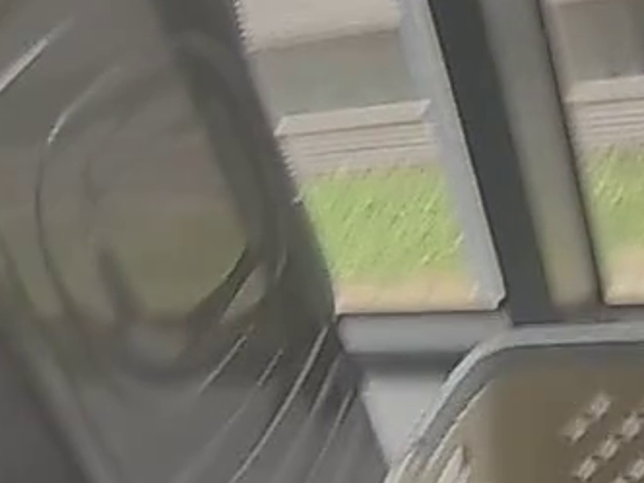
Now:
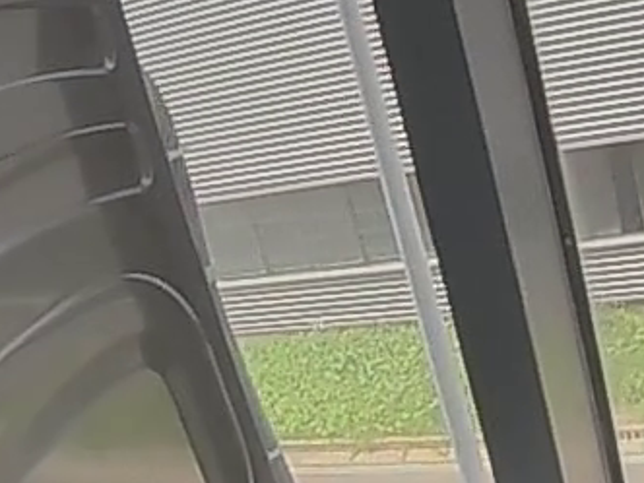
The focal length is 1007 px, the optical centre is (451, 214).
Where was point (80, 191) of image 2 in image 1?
out of view
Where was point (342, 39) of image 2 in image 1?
out of view
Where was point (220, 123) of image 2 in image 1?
out of view
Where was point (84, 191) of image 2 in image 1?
out of view
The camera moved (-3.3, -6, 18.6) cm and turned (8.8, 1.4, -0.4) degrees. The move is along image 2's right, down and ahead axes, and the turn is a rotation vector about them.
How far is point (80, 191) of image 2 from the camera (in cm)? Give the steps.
In image 1: out of view, so can't triangulate
Estimated depth: about 60.7 cm
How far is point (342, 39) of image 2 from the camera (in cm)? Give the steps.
In image 1: out of view, so can't triangulate
Estimated depth: about 90.0 cm
